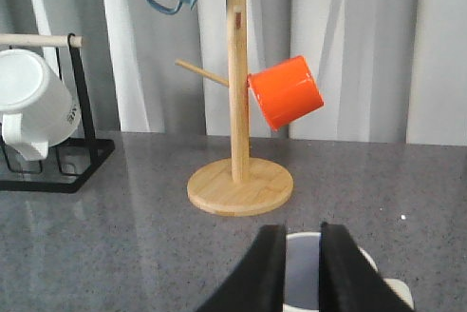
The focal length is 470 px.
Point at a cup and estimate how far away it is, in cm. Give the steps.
Pixel: (39, 108)
Edge pixels: (40, 56), (40, 159)
Apparent span = 159 - 56 = 103 px
Real span ≈ 11.6 cm
Distance = focal length × real span / apparent span = 470 × 11.6 / 103 = 52.9 cm
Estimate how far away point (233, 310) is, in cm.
7.5
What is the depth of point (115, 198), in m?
0.566
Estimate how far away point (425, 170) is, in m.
0.643
